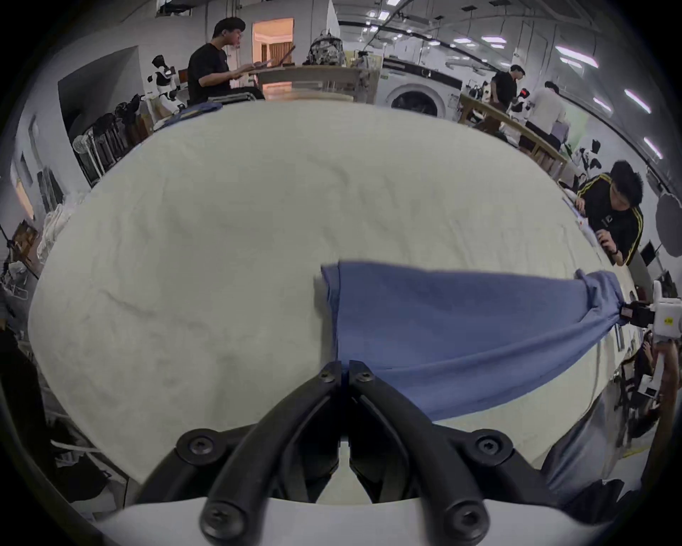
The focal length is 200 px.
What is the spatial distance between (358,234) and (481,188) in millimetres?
320

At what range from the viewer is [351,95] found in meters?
1.23

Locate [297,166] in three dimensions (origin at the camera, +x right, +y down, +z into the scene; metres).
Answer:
(-0.070, -0.169, 0.288)

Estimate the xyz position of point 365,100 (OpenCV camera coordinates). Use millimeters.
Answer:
(184, -1304, 1156)

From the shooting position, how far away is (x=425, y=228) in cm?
24.1

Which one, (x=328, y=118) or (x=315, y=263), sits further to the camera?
(x=328, y=118)

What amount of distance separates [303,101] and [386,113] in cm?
35.0

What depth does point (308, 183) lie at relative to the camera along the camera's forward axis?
265mm

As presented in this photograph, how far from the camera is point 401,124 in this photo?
0.51 meters

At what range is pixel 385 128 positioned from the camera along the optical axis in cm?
45.5

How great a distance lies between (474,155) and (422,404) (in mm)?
651

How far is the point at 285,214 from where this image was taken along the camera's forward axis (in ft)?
0.76

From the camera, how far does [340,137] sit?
1.235 ft

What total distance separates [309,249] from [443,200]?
226mm

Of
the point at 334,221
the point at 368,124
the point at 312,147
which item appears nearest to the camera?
the point at 334,221

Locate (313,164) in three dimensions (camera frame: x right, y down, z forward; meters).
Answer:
(-0.046, -0.176, 0.295)

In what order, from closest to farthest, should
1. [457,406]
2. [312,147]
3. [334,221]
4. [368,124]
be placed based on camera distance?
[457,406]
[334,221]
[312,147]
[368,124]

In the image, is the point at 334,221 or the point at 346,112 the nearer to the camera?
the point at 334,221

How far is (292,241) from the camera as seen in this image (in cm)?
21.2

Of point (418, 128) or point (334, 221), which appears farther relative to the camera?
point (418, 128)

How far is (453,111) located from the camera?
1004 mm

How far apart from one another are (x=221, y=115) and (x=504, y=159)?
105.8cm

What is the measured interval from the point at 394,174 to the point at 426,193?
0.209ft
